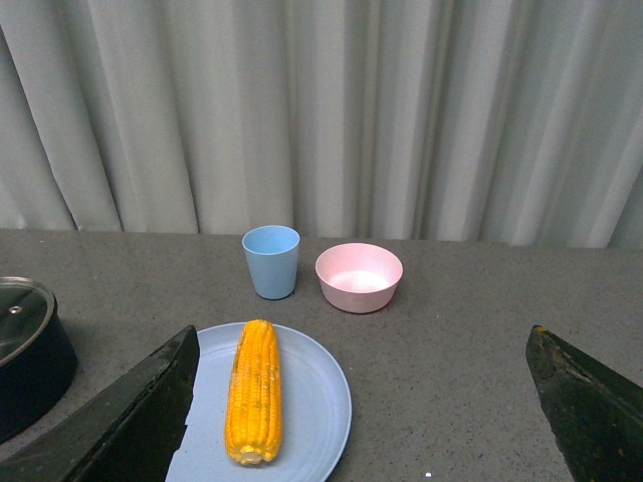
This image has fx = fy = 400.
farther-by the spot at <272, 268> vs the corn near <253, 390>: 16.2 cm.
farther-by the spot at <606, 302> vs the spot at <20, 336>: 10.1 cm.
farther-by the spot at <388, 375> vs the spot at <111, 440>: 38.0 cm.
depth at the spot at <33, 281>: 44.4 cm.
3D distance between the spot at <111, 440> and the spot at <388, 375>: 41.1 cm.
